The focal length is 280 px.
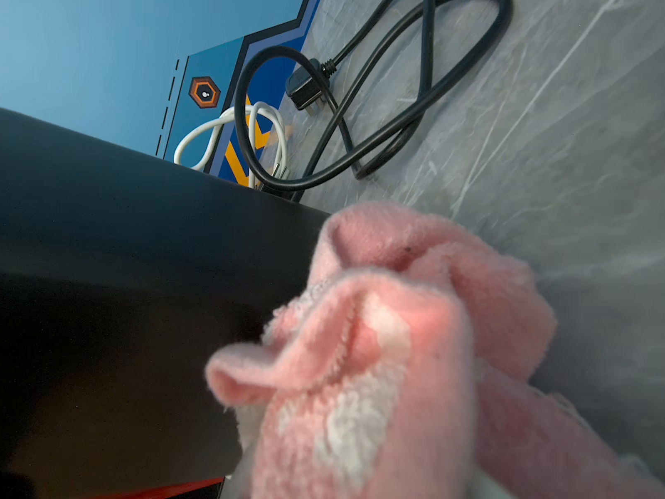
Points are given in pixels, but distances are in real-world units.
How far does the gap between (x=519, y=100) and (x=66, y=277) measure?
18.3 cm

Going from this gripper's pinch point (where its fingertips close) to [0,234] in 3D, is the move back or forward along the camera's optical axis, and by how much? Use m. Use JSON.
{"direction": "back", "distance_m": 0.031}

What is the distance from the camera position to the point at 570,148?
0.111 m

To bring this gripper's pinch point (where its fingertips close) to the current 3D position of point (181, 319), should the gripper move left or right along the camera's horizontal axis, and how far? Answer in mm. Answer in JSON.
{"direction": "left", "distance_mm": 47}

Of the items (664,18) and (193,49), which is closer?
(664,18)

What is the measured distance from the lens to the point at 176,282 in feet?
0.271

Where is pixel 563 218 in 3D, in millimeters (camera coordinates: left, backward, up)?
(-90, -109, 11)

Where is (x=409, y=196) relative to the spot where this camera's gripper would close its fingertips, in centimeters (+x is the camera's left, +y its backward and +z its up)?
(-4.9, -8.3, 8.1)

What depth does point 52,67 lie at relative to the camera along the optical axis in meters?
0.379

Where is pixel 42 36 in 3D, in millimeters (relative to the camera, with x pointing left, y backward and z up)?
(381, -361, 261)

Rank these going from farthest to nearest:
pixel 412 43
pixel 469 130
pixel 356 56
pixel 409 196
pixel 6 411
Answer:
pixel 356 56 → pixel 412 43 → pixel 409 196 → pixel 469 130 → pixel 6 411

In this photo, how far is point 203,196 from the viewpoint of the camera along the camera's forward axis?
0.401 ft

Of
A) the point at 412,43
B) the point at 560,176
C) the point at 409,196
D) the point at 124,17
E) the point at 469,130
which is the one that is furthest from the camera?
the point at 124,17

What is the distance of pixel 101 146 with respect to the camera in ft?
0.357

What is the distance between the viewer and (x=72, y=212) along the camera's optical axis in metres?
0.080

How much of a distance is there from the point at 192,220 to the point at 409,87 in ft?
0.576

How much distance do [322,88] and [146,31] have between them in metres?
0.329

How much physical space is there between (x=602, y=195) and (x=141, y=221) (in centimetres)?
16.1

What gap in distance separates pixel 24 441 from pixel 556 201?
0.200m

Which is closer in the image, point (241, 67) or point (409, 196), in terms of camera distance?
point (409, 196)

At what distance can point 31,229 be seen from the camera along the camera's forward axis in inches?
2.77

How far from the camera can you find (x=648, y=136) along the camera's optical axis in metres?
0.093

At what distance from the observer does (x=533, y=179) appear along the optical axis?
4.74 inches

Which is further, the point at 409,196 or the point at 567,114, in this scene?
the point at 409,196

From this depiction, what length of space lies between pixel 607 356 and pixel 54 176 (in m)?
0.185

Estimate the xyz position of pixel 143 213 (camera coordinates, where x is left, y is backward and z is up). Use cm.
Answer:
(6.5, -9.5, 1.2)

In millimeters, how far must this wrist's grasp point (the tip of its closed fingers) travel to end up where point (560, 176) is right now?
120
